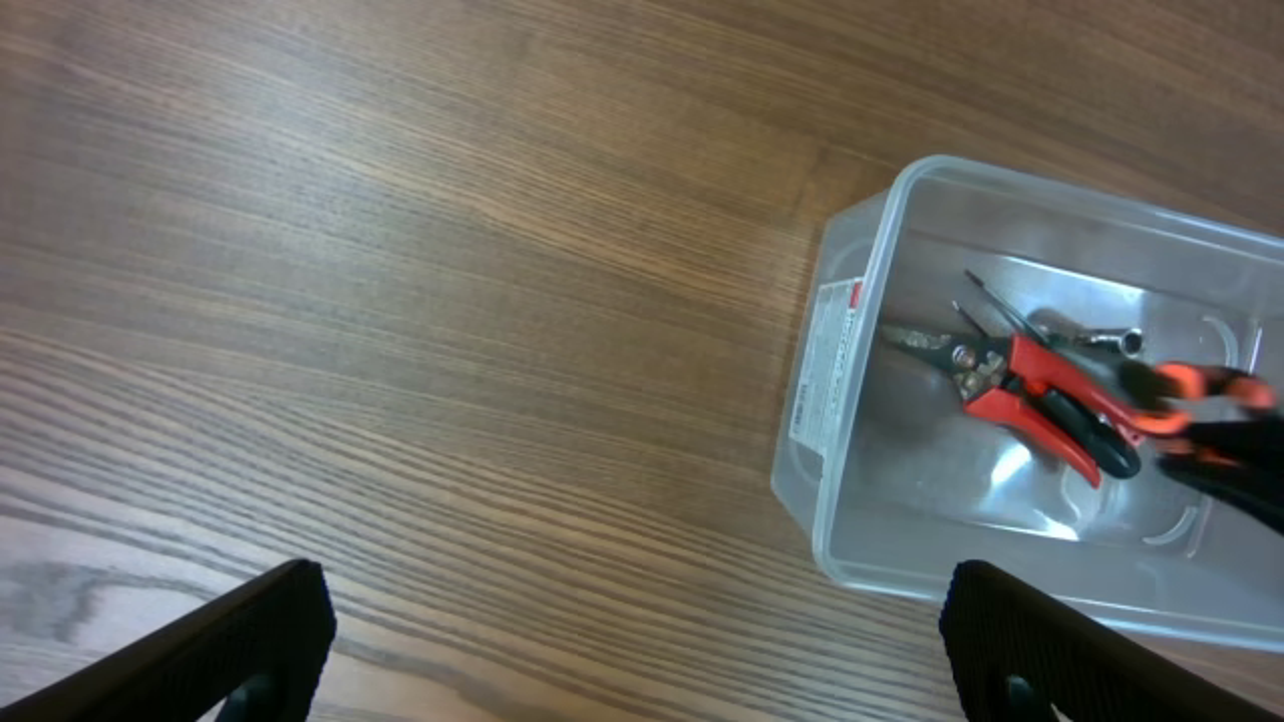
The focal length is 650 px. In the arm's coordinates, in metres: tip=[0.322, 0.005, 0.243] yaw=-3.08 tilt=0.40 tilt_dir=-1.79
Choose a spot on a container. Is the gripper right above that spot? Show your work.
Container: at (915, 490)
Going straight down, the gripper lands at: (587, 390)
Error right in the picture ≈ 0.192 m
Error up in the picture ≈ -0.060 m
Picture right, in the arm's axes = (cos(yaw), sin(yaw)) = (cos(-3.08), sin(-3.08)) = (-0.998, -0.062)
Picture up, in the arm's axes = (-sin(yaw), cos(yaw)) = (0.062, -0.998)
Move = error right * picture right + error up * picture up = 0.192 * (-0.998, -0.062) + (-0.060) * (0.062, -0.998) = (-0.195, 0.048) m
New position = tip + move = (0.322, 0.005) + (-0.195, 0.048) = (0.127, 0.053) m
Length of the move = sqrt((-0.195)^2 + 0.048^2) = 0.201 m
Lined up (within 0.02 m)? 0.201 >= 0.02, so no
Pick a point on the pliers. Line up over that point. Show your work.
Pliers: at (1024, 388)
Going straight down, the gripper lands at: (587, 390)
Error right in the picture ≈ 0.241 m
Error up in the picture ≈ 0.003 m
Picture right, in the arm's axes = (cos(yaw), sin(yaw)) = (cos(-3.08), sin(-3.08)) = (-0.998, -0.062)
Picture up, in the arm's axes = (-sin(yaw), cos(yaw)) = (0.062, -0.998)
Move = error right * picture right + error up * picture up = 0.241 * (-0.998, -0.062) + 0.003 * (0.062, -0.998) = (-0.240, -0.018) m
New position = tip + move = (0.322, 0.005) + (-0.240, -0.018) = (0.082, -0.013) m
Length of the move = sqrt((-0.240)^2 + (-0.018)^2) = 0.241 m
Lined up already (within 0.02 m)? 0.241 >= 0.02, so no
